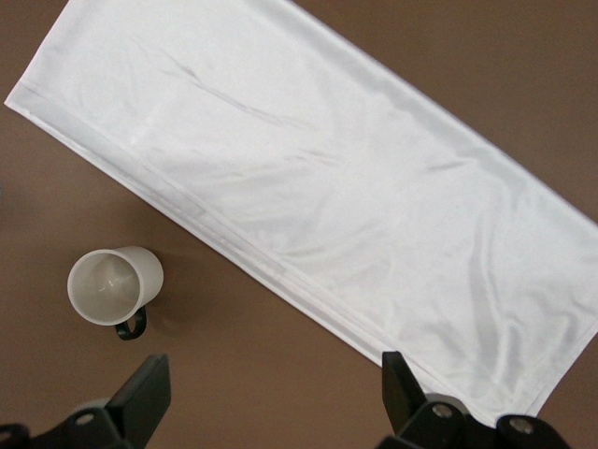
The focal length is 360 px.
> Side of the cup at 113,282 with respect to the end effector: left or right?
left
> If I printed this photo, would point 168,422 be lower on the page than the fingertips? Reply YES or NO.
YES
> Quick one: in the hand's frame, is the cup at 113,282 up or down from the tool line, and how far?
down: 6.4 cm
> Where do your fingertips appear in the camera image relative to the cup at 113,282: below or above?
below
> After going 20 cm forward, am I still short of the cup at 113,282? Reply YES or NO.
YES
